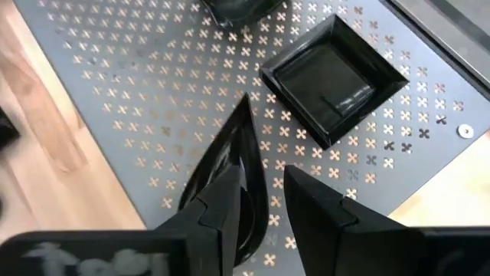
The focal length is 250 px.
- If the hand sits mid-frame, which side of it, left or right, has more room to spare because of the small square plate @ <335, 77>?
- left
- Which way should a virtual pan shift the view, left or right, so that the small square plate @ <335, 77> drifts toward the edge?
- left
